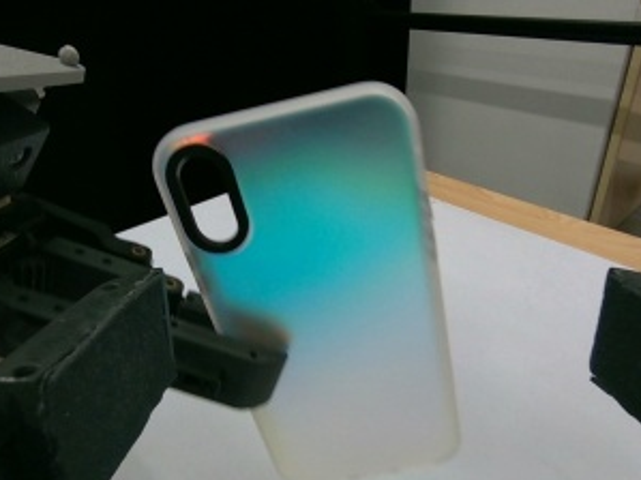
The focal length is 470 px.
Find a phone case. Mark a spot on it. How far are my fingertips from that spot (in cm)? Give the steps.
Where the fingertips would meet: at (376, 283), depth ~ 11.2 cm
Phone case: at (320, 281), depth ~ 14.3 cm
Forward = object depth - fingertip depth = 14.3 - 11.2 = 3.1 cm
Right of the fingertips ~ -1.5 cm
Down from the fingertips ~ 0.1 cm
Total distance = sqrt(forward**2 + right**2 + down**2) = sqrt(3.1**2 + (-1.5)**2 + 0.1**2) = 3.4 cm
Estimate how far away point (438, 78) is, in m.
1.647
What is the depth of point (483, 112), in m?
1.568
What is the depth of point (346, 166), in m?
0.127
